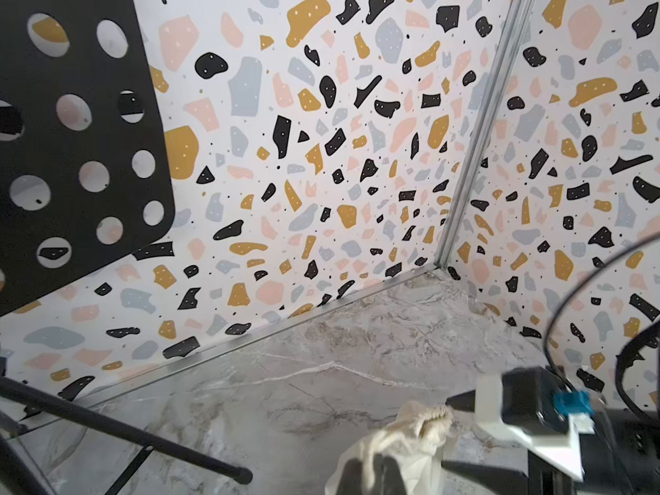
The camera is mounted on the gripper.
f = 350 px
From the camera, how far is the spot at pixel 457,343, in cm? 69.8
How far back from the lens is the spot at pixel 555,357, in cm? 73.8
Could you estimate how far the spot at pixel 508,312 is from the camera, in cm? 81.9
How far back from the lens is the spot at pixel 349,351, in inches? 26.1
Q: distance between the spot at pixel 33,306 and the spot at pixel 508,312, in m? 0.881
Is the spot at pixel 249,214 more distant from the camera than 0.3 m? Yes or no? yes
